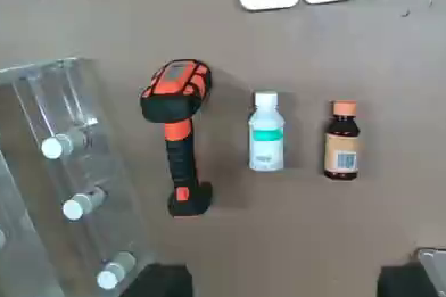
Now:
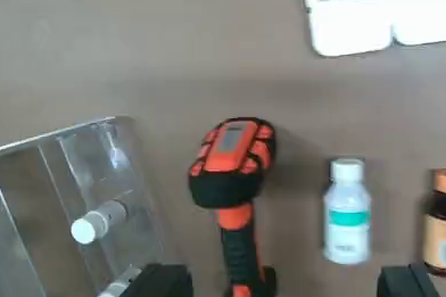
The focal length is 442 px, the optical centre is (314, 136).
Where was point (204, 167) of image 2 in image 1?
[153, 91]
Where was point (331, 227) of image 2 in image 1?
[254, 143]
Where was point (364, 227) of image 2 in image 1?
[279, 141]
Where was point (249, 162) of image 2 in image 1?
[189, 87]
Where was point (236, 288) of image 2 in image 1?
[178, 189]
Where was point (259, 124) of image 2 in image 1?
[198, 64]
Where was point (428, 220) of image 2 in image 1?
[327, 137]
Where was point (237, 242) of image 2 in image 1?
[179, 151]
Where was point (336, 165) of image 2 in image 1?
[257, 95]
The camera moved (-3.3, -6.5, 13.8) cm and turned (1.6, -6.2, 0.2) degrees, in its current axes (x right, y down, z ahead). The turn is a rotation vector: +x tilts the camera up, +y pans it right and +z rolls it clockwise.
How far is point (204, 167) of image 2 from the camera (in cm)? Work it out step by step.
In image 1: (153, 91)
Lens distortion: small
Corrected for the turn = (153, 91) rotated by (-1.6, 6.2, -0.2) degrees = (206, 105)
Parallax in y = 105 − 167 = -62 px
Pixels from centre = 105 − 136 = -31 px
Depth = (focal length × move down − pixels from centre × move ahead) / parallax = (442 × (-6.5) − (-31) × 13.8) / (-62) = (-2873 − (-427.8)) / (-62) = -2445.2 / (-62) = 39.4 cm
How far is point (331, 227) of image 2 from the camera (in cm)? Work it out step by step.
In image 1: (254, 143)
Lens distortion: small
Corrected for the turn = (254, 143) rotated by (-1.6, 6.2, -0.2) degrees = (302, 155)
Parallax in y = 155 − 227 = -72 px
Pixels from centre = 155 − 136 = 19 px
Depth = (focal length × move down − pixels from centre × move ahead) / parallax = (442 × (-6.5) − 19 × 13.8) / (-72) = (-2873 − 262.2) / (-72) = -3135.2 / (-72) = 43.5 cm
